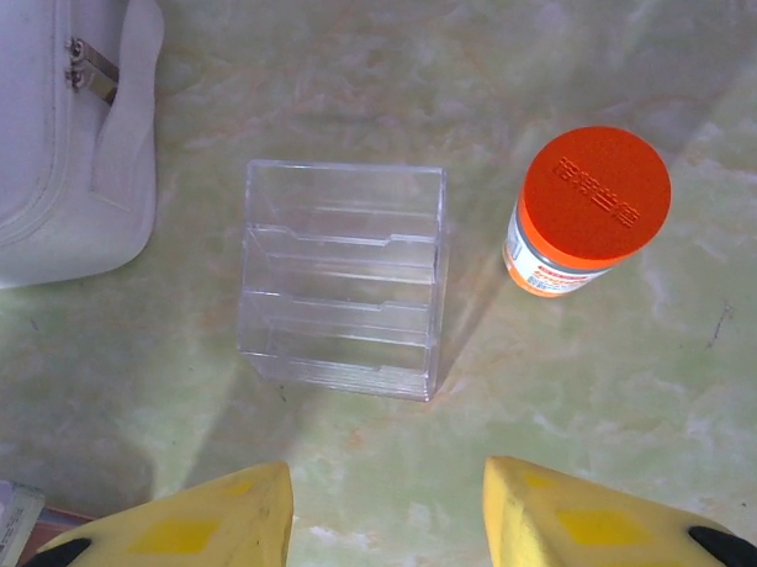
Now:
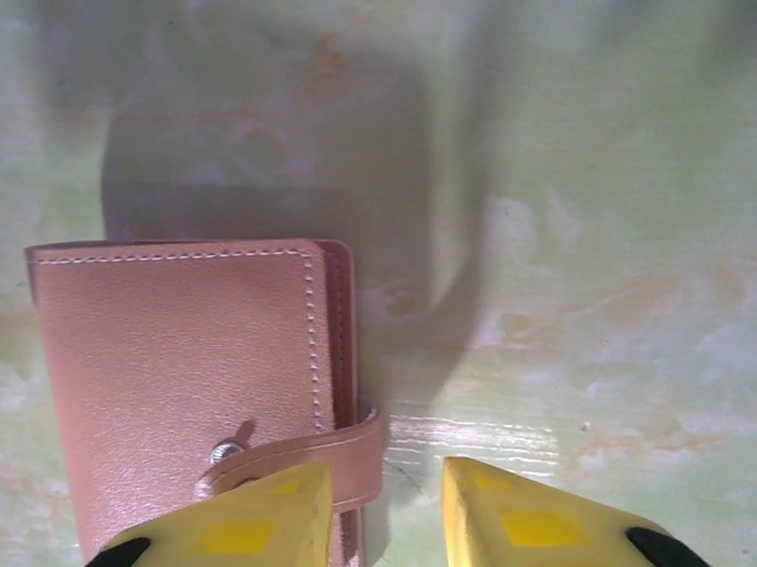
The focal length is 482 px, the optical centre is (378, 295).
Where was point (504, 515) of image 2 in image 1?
on the gripper
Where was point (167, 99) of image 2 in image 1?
[288, 440]
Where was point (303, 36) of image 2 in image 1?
[347, 427]
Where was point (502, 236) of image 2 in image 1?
[417, 519]
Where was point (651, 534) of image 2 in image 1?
on the gripper
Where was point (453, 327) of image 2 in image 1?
[394, 557]
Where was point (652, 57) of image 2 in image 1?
[477, 458]
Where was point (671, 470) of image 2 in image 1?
out of view
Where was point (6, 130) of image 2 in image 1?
[219, 439]
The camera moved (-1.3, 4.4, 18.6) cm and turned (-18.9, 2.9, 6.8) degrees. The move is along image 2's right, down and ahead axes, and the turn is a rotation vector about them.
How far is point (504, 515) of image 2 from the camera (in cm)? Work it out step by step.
In image 1: it moves with the camera, so can't triangulate
Estimated depth ≈ 6.8 cm
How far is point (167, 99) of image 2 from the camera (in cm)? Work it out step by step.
In image 1: (288, 440)
Lens distortion: small
Without the rotation = (288, 440) rotated by (18.9, -2.9, -6.8) degrees = (275, 288)
Disparity in y = 288 - 99 = 189 px
Pixels from centre = 288 - 295 = -7 px
Depth = (focal length × move down - pixels from centre × move ahead) / disparity = (482 × 4.4 - (-7) × 18.6) / 189 = (2120.8 - (-130.2)) / 189 = 2251 / 189 = 11.9 cm
